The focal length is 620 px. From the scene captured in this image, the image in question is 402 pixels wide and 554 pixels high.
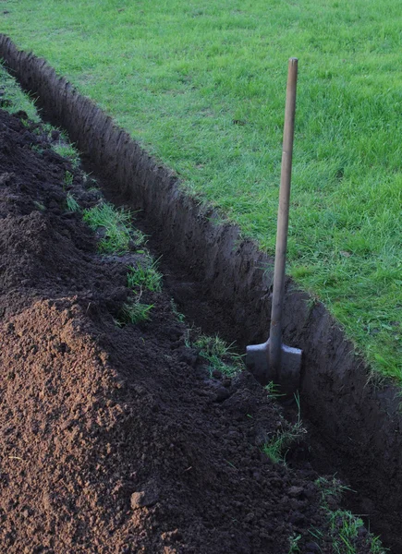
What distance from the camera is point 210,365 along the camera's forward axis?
3.59m

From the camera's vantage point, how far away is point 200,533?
220cm

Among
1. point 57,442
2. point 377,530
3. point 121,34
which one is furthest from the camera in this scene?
point 121,34

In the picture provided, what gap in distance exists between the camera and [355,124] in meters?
5.37

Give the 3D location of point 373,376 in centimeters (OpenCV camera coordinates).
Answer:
(87, 50, 312)

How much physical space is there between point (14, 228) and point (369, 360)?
7.33ft

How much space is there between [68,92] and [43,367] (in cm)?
534

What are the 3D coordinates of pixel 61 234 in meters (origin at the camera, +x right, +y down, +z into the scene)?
(-0.98, -0.30, 4.38)

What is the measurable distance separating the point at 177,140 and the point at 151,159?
14.2 inches

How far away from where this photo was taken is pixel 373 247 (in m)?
3.86

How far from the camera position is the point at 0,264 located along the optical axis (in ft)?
11.8

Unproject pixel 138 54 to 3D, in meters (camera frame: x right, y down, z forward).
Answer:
(-0.82, -2.90, 8.09)

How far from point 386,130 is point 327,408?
2735mm

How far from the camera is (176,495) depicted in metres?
2.31

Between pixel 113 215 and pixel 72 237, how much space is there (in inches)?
24.8

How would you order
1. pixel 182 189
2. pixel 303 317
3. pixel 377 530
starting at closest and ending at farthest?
pixel 377 530, pixel 303 317, pixel 182 189

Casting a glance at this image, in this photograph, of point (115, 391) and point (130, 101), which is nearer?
point (115, 391)

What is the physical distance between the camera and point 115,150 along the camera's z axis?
20.0 ft

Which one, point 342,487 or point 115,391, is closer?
point 115,391

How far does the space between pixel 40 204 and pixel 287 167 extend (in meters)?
2.32

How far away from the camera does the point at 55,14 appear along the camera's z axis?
11000mm

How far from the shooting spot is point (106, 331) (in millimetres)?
3115

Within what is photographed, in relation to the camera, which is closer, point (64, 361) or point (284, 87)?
point (64, 361)
